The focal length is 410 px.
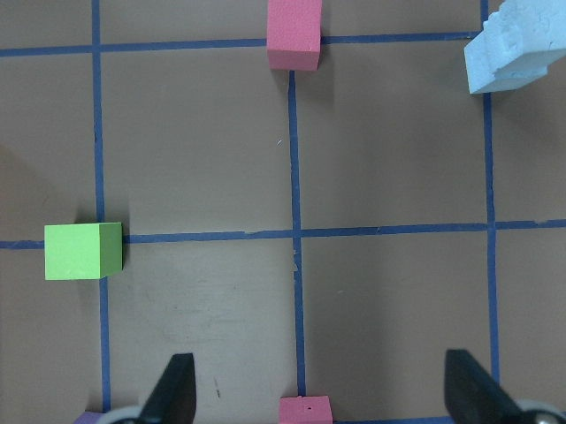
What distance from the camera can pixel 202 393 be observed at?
1.661 feet

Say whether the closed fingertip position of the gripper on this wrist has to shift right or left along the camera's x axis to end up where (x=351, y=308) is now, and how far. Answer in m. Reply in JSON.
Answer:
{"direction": "right", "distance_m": 0.069}

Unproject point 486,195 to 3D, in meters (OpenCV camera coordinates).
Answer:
(0.250, -0.022, 0.508)

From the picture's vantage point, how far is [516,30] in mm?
400

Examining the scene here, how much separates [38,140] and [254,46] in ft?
0.957

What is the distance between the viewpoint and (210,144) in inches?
19.97

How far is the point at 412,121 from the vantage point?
508 millimetres

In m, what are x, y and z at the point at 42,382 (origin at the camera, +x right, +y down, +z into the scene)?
(-0.300, 0.210, 0.506)

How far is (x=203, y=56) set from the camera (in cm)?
50.8

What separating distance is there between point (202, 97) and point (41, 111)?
0.661 feet

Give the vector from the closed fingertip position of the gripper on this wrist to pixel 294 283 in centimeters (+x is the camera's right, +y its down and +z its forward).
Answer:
(-0.1, 2.8, 34.6)

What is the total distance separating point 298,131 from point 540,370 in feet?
1.388

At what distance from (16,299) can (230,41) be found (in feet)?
1.360

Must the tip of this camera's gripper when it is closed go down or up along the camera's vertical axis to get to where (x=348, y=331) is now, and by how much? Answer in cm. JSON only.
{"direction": "down", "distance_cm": 8.8}

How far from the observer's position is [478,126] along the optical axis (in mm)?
509

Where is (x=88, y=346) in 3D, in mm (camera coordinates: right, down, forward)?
(-243, 165, 506)

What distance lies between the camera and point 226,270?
50.6 centimetres

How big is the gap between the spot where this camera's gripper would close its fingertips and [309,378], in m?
0.376

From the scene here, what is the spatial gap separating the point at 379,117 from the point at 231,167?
194 mm

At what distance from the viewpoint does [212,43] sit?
0.508 meters

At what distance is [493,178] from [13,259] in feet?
1.975

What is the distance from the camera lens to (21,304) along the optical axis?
0.506 meters
